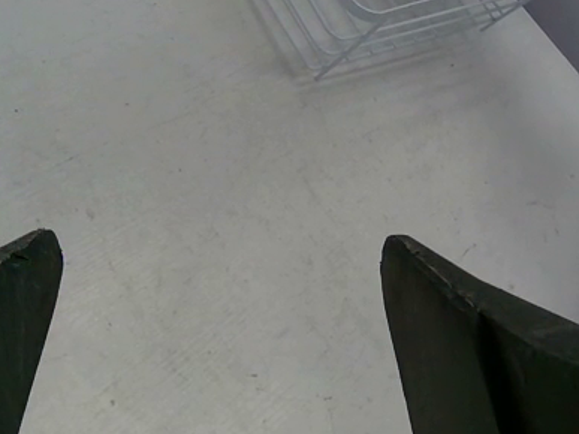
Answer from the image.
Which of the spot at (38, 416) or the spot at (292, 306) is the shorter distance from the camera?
spot at (38, 416)

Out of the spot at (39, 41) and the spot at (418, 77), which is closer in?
spot at (39, 41)

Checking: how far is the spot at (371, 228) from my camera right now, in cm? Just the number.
49.2

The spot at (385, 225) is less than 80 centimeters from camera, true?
Yes.

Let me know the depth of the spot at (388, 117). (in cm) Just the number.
54.9

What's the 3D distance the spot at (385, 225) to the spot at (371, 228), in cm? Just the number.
1.4

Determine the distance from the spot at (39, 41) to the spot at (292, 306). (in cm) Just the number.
26.6

